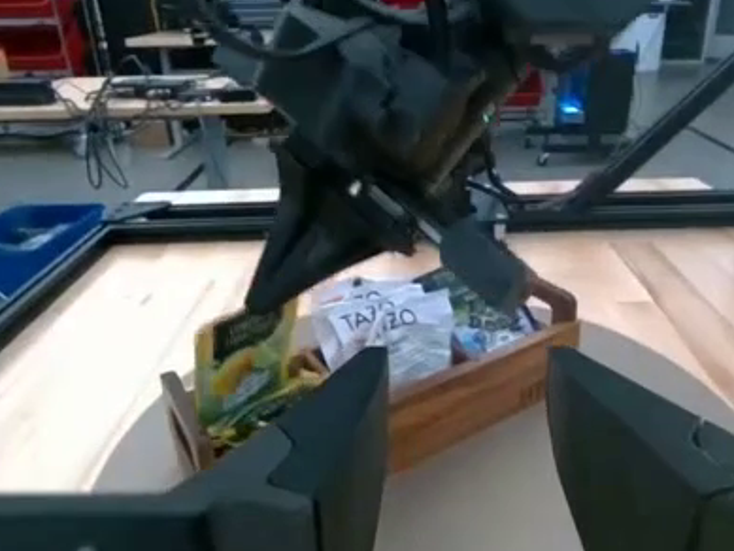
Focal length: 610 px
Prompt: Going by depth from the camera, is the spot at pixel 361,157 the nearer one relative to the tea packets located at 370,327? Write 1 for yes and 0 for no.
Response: 1

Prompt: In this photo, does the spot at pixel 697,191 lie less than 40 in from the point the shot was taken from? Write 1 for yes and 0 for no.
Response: 1

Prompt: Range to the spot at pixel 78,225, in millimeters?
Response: 2736 mm

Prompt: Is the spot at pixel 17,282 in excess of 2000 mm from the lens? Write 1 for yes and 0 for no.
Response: 1

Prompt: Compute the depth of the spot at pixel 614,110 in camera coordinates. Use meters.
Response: 3.922 m

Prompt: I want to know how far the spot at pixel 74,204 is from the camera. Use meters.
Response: 2.910 m

